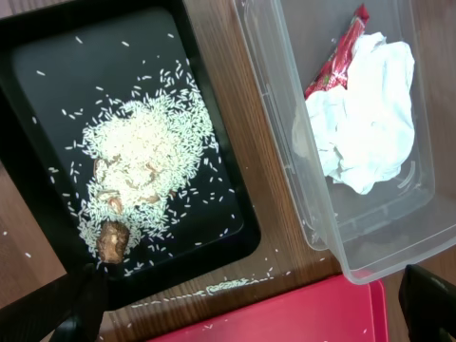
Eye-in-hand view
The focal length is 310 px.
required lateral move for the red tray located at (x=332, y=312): right
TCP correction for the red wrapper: right 81 millimetres, up 20 millimetres
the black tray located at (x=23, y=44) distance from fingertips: 300 millimetres
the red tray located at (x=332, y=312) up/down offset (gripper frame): down 286 millimetres
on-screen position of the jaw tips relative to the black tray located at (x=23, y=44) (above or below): below
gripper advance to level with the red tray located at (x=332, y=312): 223 millimetres
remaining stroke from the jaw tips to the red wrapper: 255 millimetres
